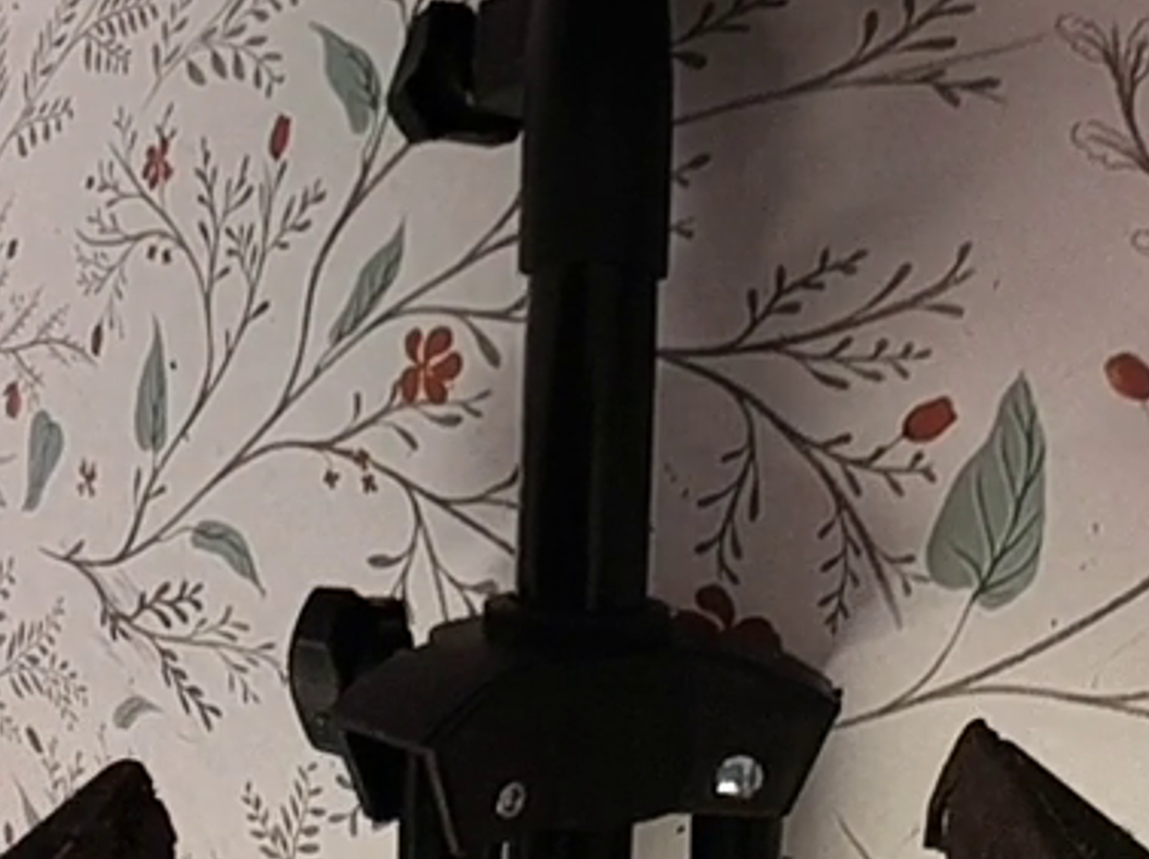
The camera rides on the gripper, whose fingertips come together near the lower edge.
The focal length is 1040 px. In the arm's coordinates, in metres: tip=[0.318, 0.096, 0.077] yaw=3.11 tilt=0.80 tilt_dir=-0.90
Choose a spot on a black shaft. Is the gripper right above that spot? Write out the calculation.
Black shaft: pixel (736, 854)
Spot straight below the gripper: (718, 725)
Gap right in the picture ≈ 0.000 m
Gap up in the picture ≈ -0.021 m
Picture right, in the arm's axes = (cos(yaw), sin(yaw)) = (cos(3.11), sin(3.11)) = (-1.000, 0.032)
Picture up, in the arm's axes = (-sin(yaw), cos(yaw)) = (-0.032, -1.000)
Move = gap right × picture right + gap up × picture up = 0.000 × (-1.000, 0.032) + (-0.021) × (-0.032, -1.000) = (0.001, 0.021) m
Target = tip + move = (0.318, 0.096) + (0.001, 0.021) = (0.319, 0.117) m
Length of the move = √(0.001² + 0.021²) = 0.021 m
Lined up (within 0.02 m)? 0.021 ≥ 0.02, so no
